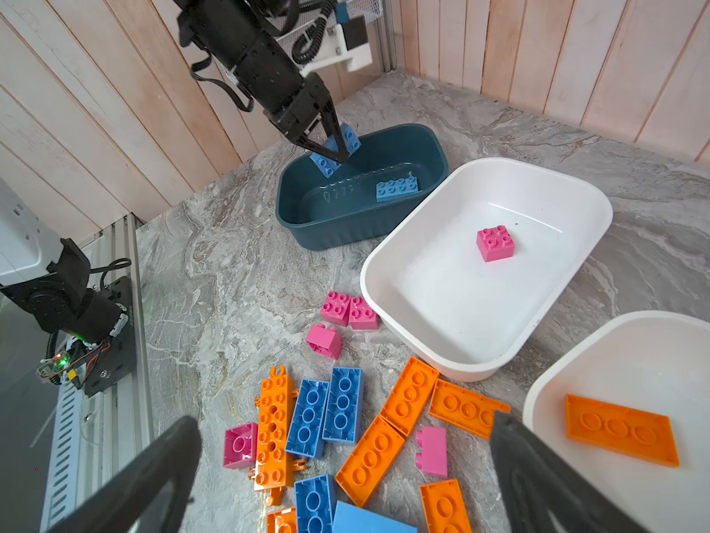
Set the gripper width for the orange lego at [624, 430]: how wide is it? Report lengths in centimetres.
3.3

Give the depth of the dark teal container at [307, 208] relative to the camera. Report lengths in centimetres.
51.1

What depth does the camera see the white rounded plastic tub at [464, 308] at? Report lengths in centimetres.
33.3

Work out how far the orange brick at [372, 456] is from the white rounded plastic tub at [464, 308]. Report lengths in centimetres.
17.2

